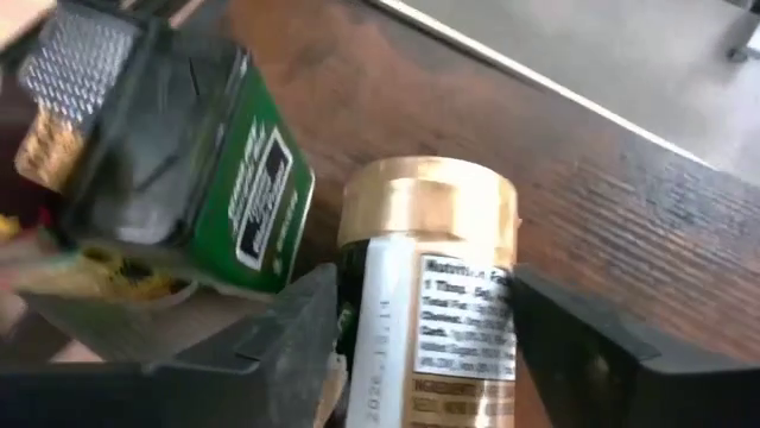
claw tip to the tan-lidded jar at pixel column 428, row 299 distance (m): 0.021
